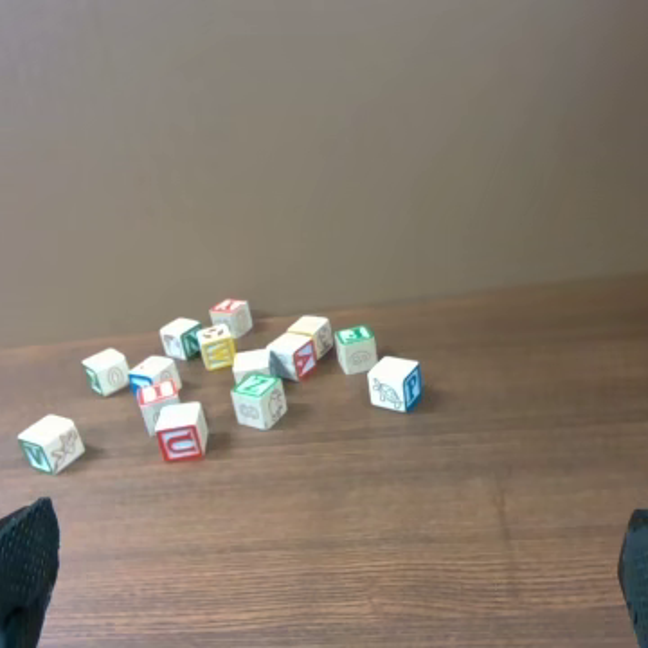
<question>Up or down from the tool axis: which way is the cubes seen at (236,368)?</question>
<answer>Down</answer>
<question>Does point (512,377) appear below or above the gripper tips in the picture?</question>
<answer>Above</answer>
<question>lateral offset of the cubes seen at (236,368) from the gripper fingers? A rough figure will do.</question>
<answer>Left by 9 cm</answer>
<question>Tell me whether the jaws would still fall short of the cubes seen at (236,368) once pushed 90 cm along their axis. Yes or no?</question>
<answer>No</answer>
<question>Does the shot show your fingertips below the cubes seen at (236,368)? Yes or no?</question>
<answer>Yes</answer>
